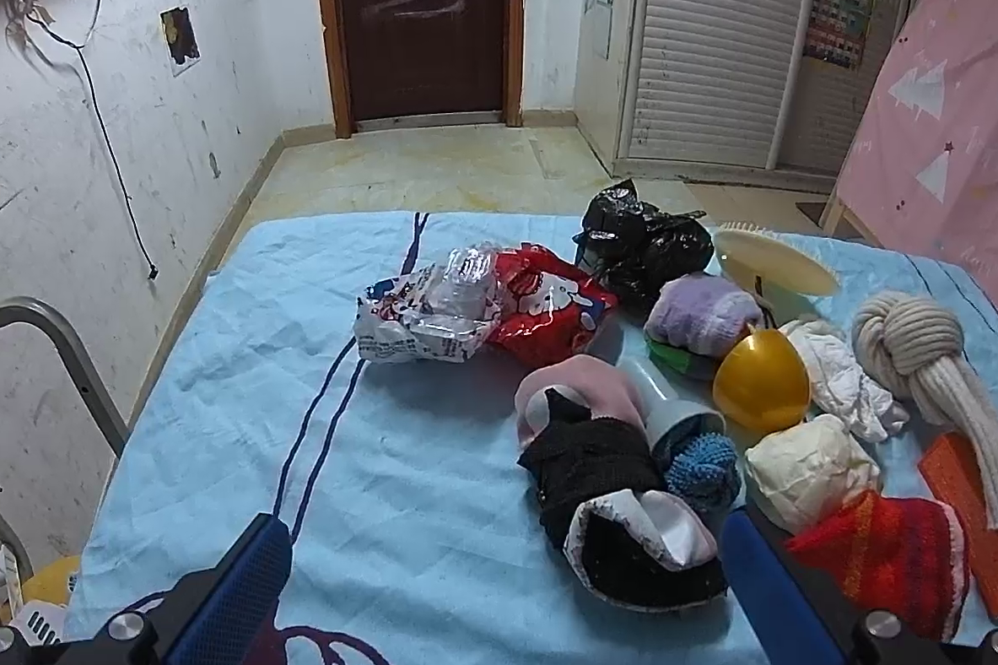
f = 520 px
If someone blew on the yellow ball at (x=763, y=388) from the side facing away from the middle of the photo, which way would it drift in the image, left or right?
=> left
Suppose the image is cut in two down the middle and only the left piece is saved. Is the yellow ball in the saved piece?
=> no
